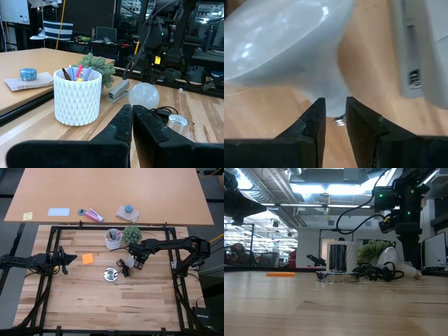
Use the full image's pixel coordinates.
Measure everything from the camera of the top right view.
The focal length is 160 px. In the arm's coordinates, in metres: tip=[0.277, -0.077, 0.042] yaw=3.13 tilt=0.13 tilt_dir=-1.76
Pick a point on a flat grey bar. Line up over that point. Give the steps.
Flat grey bar: pixel (438, 50)
Spot straight below the gripper: (332, 91)
Gap right in the image ≈ 0.074 m
Gap up in the image ≈ 0.038 m
Image right, in the arm's axes = (cos(yaw), sin(yaw)) = (cos(3.13), sin(3.13)) = (-1.000, 0.012)
Image up, in the arm's axes = (-sin(yaw), cos(yaw)) = (-0.012, -1.000)
Move = gap right × image right + gap up × image up = 0.074 × (-1.000, 0.012) + 0.038 × (-0.012, -1.000) = (-0.074, -0.037) m
Goal = tip + move = (0.277, -0.077) + (-0.074, -0.037) = (0.203, -0.114) m
Length of the move = √((-0.074)² + (-0.037)²) = 0.083 m
Lined up before the move (within 0.02 m)? 0.083 ≥ 0.02, so no
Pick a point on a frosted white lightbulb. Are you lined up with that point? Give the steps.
Frosted white lightbulb: pixel (277, 40)
Spot straight below the gripper: (332, 91)
Gap right in the image ≈ -0.037 m
Gap up in the image ≈ 0.044 m
Image right, in the arm's axes = (cos(yaw), sin(yaw)) = (cos(3.13), sin(3.13)) = (-1.000, 0.012)
Image up, in the arm's axes = (-sin(yaw), cos(yaw)) = (-0.012, -1.000)
Move = gap right × image right + gap up × image up = -0.037 × (-1.000, 0.012) + 0.044 × (-0.012, -1.000) = (0.036, -0.044) m
Goal = tip + move = (0.277, -0.077) + (0.036, -0.044) = (0.313, -0.121) m
Length of the move = √(0.036² + (-0.044)²) = 0.057 m
Lined up (within 0.02 m)? 0.057 ≥ 0.02, so no
